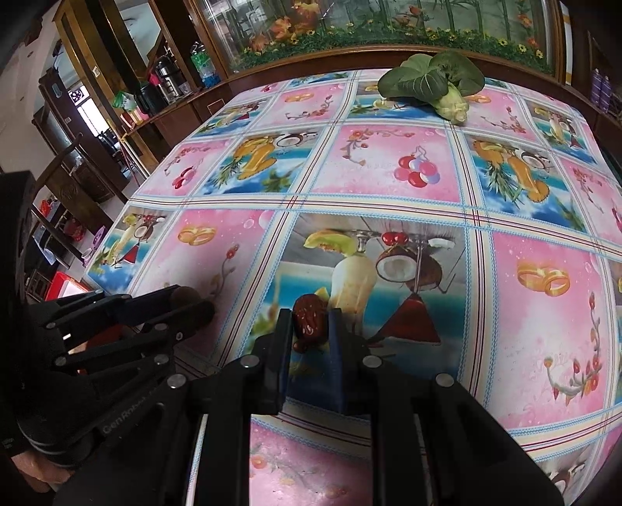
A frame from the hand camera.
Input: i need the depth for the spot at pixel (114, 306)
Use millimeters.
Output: 113 millimeters.
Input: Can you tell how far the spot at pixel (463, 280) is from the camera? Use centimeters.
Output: 11.9 centimeters.
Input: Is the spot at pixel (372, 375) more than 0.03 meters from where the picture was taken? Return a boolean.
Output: True
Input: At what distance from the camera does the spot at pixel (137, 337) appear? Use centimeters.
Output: 9.1 centimeters.
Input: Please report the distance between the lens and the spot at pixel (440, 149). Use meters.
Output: 0.189 meters.
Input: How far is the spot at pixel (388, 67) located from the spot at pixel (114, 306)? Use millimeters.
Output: 1171 millimeters.
